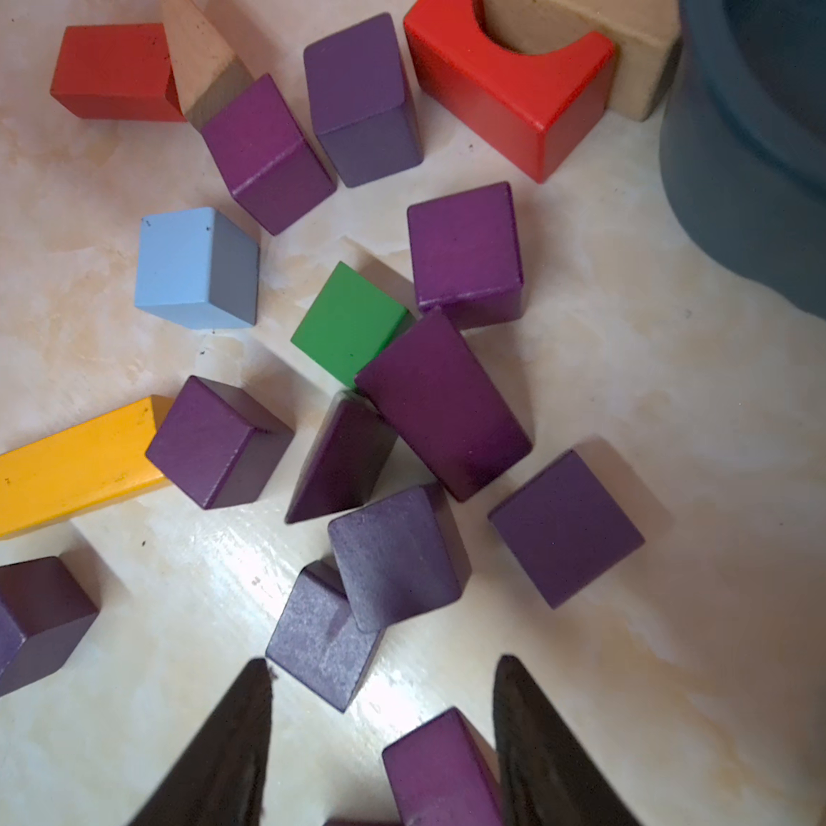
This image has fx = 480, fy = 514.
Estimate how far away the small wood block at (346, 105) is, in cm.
14.3
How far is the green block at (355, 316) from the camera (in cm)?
14.7
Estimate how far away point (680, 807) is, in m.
0.13
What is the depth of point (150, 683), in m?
0.18
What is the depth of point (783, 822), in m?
0.12
